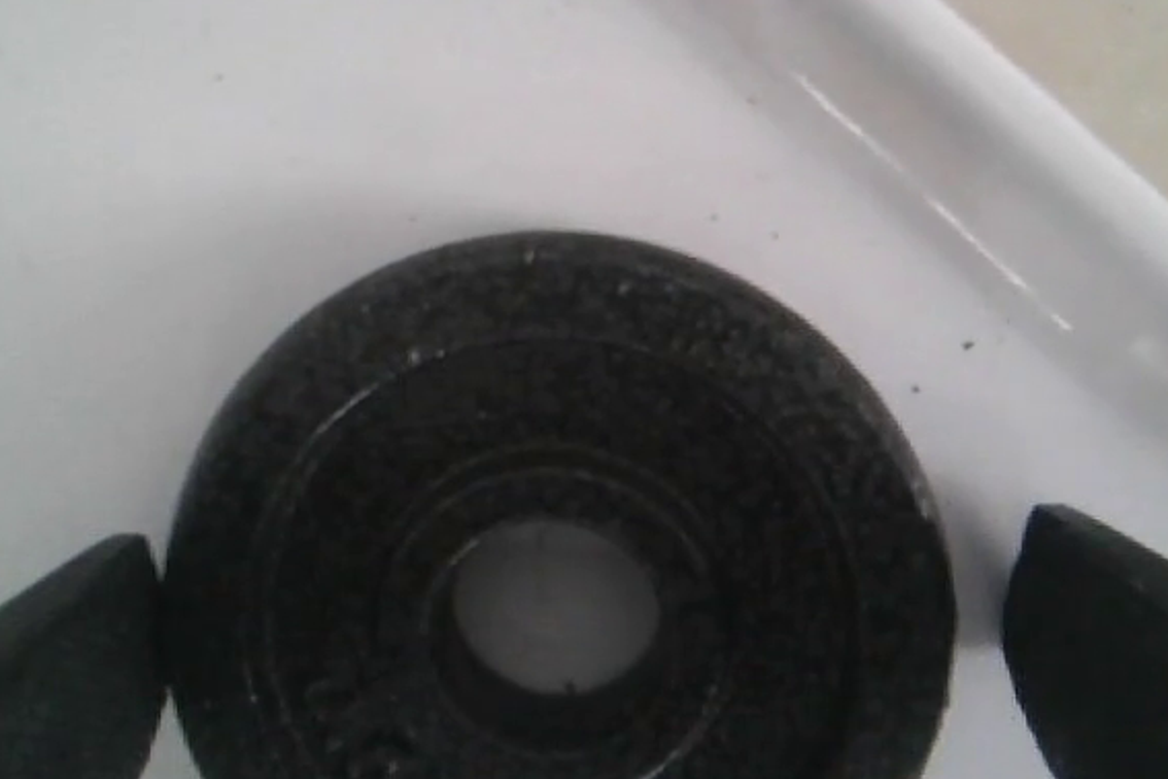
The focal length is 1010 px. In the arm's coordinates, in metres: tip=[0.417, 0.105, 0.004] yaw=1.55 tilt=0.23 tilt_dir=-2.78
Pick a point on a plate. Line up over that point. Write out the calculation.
Plate: at (765, 431)
Going straight down, the gripper lands at: (608, 592)
Offset right in the image ≈ 0.019 m
Offset up in the image ≈ 0.023 m
Image right, in the arm's axes = (cos(yaw), sin(yaw)) = (cos(1.55), sin(1.55)) = (0.021, 1.000)
Image up, in the arm's axes = (-sin(yaw), cos(yaw)) = (-1.000, 0.021)
Move = offset right × image right + offset up × image up = 0.019 × (0.021, 1.000) + 0.023 × (-1.000, 0.021) = (-0.023, 0.019) m
Goal = tip + move = (0.417, 0.105) + (-0.023, 0.019) = (0.394, 0.124) m
Distance to move = √((-0.023)² + 0.019²) = 0.030 m
Lined up before moving (within 0.02 m)? 0.030 ≥ 0.02, so no
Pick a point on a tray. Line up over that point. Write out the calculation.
Tray: at (248, 77)
Going straight down, the gripper lands at: (608, 592)
Offset right in the image ≈ -0.045 m
Offset up in the image ≈ 0.062 m
Image right, in the arm's axes = (cos(yaw), sin(yaw)) = (cos(1.55), sin(1.55)) = (0.021, 1.000)
Image up, in the arm's axes = (-sin(yaw), cos(yaw)) = (-1.000, 0.021)
Move = offset right × image right + offset up × image up = -0.045 × (0.021, 1.000) + 0.062 × (-1.000, 0.021) = (-0.063, -0.044) m
Goal = tip + move = (0.417, 0.105) + (-0.063, -0.044) = (0.354, 0.061) m
Distance to move = √((-0.063)² + (-0.044)²) = 0.077 m
Lined up before moving (within 0.02 m)? 0.077 ≥ 0.02, so no
